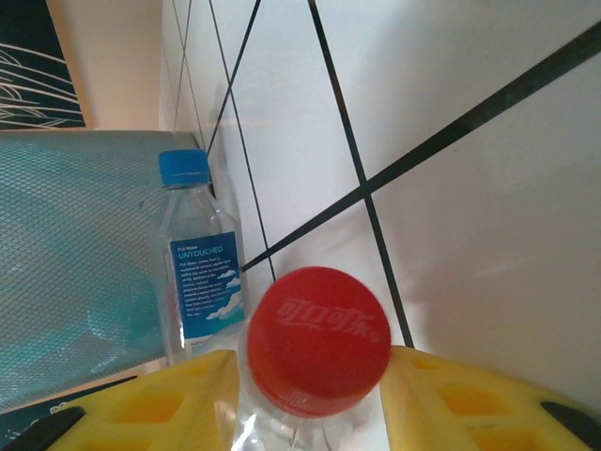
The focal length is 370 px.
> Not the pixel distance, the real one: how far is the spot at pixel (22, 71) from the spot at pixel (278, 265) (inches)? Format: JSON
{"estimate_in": 20.4}
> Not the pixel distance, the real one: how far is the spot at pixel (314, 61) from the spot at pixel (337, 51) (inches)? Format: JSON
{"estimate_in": 0.6}
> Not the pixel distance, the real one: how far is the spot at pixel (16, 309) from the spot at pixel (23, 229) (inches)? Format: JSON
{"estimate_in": 2.0}
